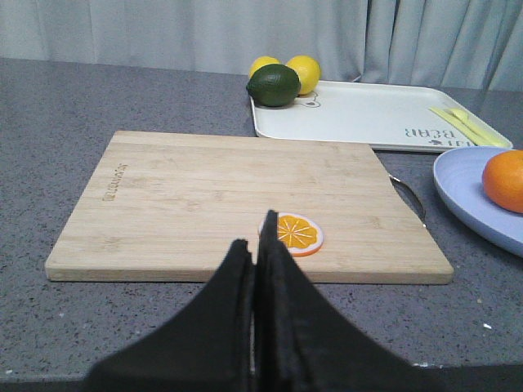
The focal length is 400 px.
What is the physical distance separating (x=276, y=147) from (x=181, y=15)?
0.39 m

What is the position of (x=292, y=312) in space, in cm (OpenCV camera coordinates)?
(0.6, 2.7, 7.9)

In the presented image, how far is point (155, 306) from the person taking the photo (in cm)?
29.9

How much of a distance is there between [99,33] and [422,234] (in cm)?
66.2

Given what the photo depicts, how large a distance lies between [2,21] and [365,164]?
0.68 metres

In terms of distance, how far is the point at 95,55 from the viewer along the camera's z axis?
765 millimetres

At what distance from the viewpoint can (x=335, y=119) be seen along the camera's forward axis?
642mm

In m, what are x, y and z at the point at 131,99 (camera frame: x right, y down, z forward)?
(-0.210, -0.126, 0.644)

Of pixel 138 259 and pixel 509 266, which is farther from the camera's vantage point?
pixel 509 266

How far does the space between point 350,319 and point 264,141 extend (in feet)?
0.88

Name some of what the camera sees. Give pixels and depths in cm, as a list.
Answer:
- wooden cutting board [245, 196]: 40.5 cm
- thin orange slice [293, 233]: 35.6 cm

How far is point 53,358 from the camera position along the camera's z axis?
0.847 ft

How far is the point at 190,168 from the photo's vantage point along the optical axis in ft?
1.45

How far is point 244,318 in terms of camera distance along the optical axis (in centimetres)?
8.9

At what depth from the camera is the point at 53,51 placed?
75.6 centimetres

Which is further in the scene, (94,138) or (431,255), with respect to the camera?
(94,138)

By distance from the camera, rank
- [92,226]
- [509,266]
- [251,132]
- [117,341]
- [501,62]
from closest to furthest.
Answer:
[117,341]
[92,226]
[509,266]
[251,132]
[501,62]

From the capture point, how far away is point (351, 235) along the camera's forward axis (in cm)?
36.7
